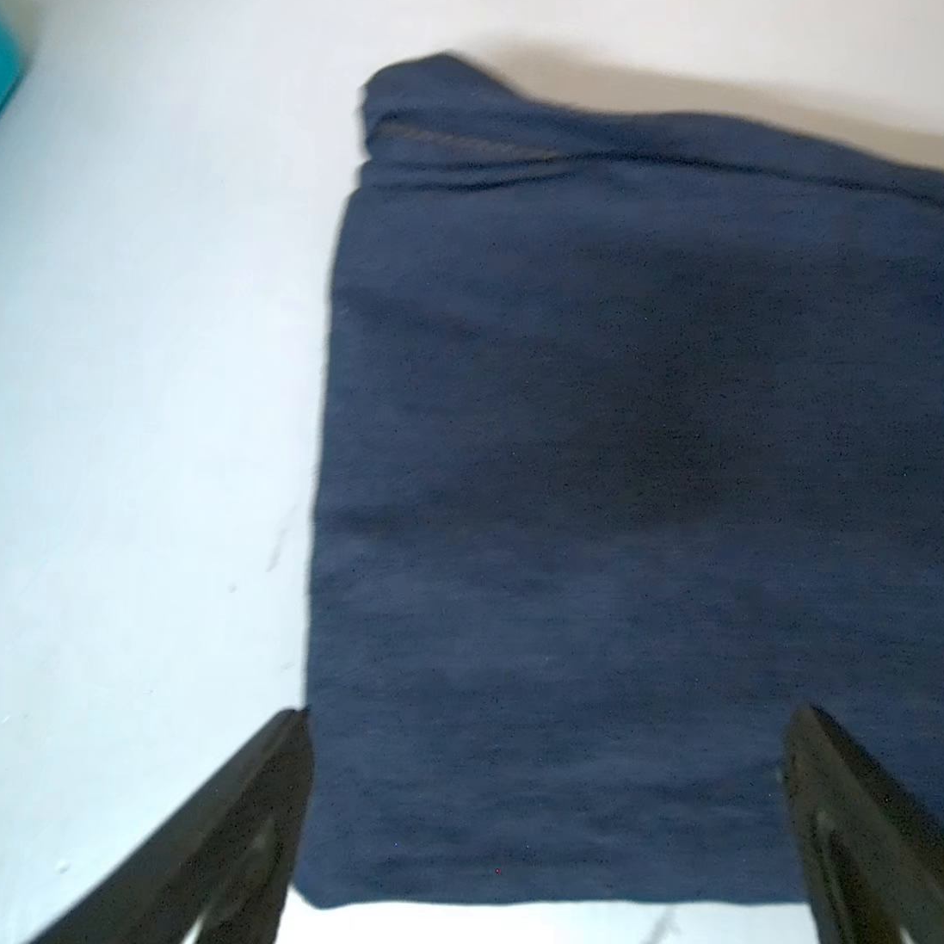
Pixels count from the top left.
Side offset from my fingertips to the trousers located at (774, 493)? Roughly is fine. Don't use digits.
Right by seventy-six millimetres.

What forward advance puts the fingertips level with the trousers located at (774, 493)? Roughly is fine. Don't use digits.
Ninety-four millimetres.

